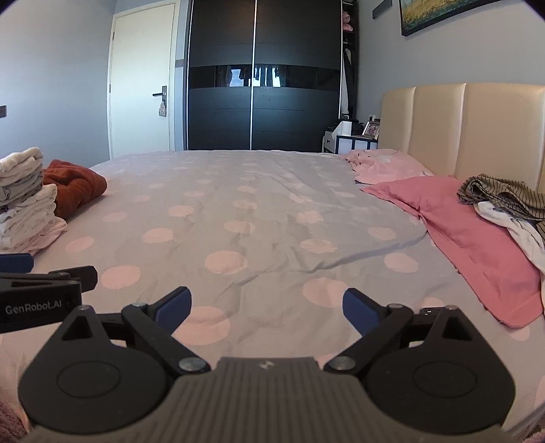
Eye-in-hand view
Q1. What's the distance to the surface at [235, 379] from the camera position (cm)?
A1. 5.0 centimetres

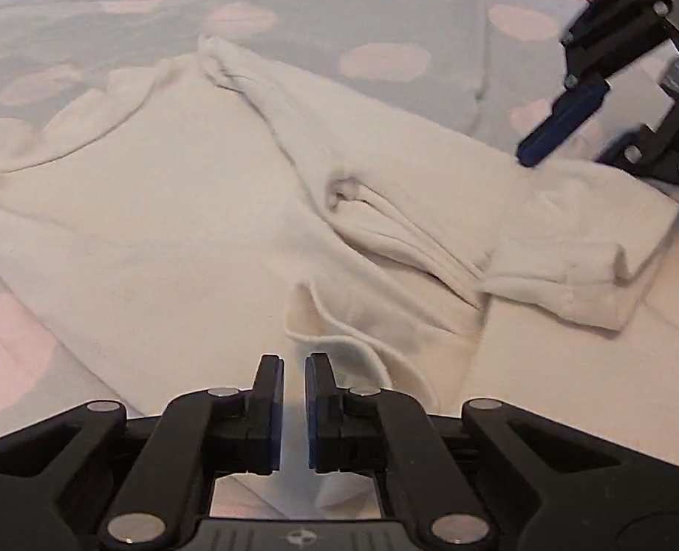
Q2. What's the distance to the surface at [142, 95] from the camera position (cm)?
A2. 36.1 centimetres

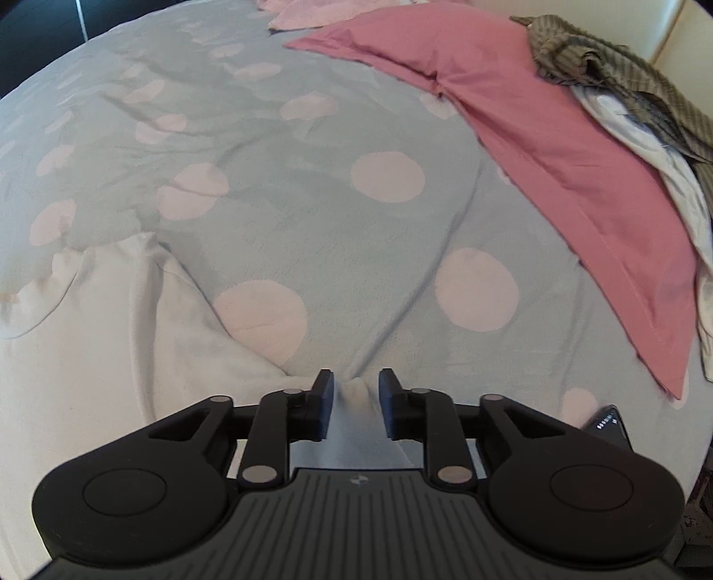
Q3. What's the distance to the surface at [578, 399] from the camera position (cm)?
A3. 21.2 centimetres

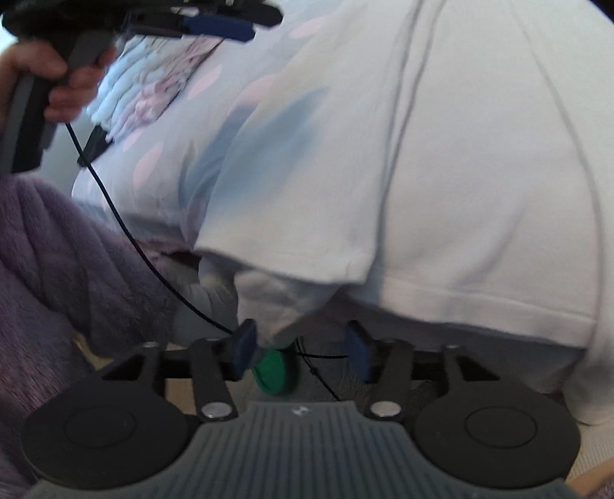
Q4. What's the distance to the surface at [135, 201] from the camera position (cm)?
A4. 28.0 centimetres

